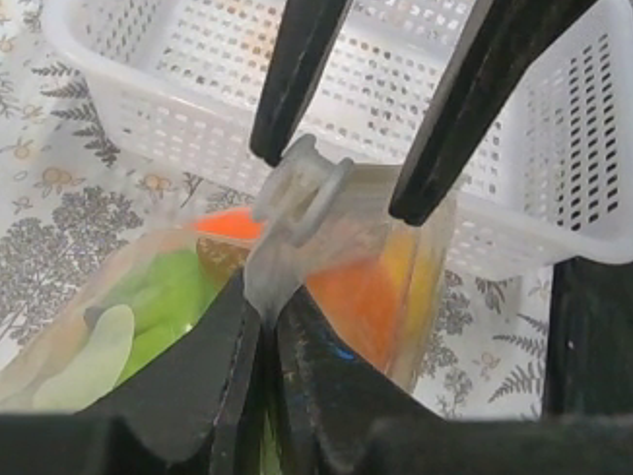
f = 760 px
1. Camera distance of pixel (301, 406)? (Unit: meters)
Close to 0.09 meters.
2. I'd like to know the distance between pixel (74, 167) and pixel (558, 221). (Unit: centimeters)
Just about 30 centimeters.
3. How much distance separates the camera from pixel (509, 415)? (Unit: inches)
I'd estimate 19 inches.
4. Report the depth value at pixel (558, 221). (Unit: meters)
The depth is 0.49 meters.
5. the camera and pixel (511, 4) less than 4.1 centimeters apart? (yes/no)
no
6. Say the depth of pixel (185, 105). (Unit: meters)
It's roughly 0.37 meters from the lens.
